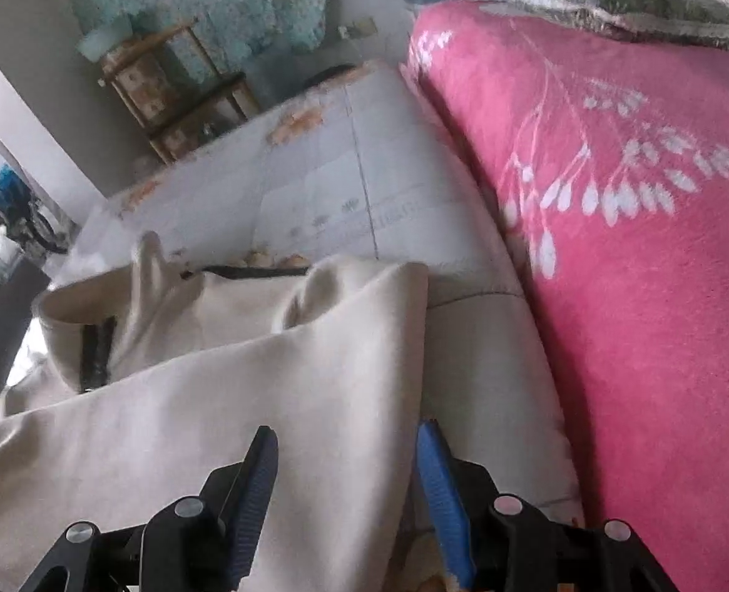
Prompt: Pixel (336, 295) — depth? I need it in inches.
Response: 7.8 inches.

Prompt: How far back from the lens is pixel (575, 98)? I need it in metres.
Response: 0.220 metres.

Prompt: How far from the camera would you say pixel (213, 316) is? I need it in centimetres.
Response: 23.6 centimetres.

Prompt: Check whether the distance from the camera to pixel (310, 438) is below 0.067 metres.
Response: No.

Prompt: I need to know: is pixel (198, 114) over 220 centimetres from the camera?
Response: No.

